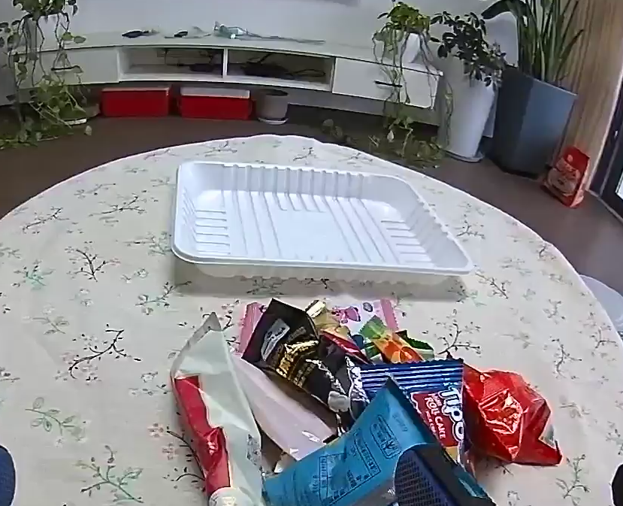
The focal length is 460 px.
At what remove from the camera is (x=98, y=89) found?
209.9 centimetres

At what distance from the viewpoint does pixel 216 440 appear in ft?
0.808

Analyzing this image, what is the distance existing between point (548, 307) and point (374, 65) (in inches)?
79.06

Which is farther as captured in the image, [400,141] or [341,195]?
[400,141]

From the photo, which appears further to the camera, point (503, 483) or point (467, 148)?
point (467, 148)

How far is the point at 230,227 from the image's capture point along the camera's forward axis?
516mm

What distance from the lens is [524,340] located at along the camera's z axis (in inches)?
16.32

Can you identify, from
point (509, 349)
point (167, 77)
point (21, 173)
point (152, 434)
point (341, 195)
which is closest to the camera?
point (152, 434)

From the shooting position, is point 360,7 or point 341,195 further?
point 360,7

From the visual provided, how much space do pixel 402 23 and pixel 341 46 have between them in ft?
1.180

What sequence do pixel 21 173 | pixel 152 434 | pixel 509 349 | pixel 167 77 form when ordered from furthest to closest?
pixel 167 77
pixel 21 173
pixel 509 349
pixel 152 434

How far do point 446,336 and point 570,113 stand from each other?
8.793 ft

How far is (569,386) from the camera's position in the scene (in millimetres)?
379

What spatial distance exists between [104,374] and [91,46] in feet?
6.949

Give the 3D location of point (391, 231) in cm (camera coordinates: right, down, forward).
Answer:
(9.8, -2.8, 56.0)

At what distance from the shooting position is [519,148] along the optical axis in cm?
244.0

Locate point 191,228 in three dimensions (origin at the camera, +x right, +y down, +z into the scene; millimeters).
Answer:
(-126, -27, 480)

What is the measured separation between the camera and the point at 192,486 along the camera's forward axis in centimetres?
24.5

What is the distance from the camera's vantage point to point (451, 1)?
2.334m

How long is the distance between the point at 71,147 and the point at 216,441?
6.370 ft

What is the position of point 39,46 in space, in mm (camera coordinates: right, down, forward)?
(-1232, -1059, 1809)

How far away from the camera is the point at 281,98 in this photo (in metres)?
2.349

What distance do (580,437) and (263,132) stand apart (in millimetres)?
2080
